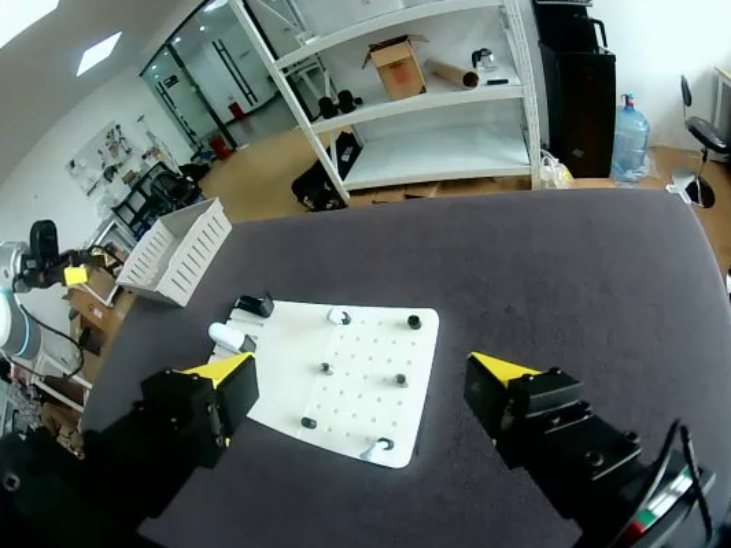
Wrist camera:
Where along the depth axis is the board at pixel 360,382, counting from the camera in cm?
27.1 centimeters
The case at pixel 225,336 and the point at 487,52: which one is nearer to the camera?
the case at pixel 225,336
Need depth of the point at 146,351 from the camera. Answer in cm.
45.1 centimeters
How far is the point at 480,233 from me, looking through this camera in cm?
33.2 centimeters
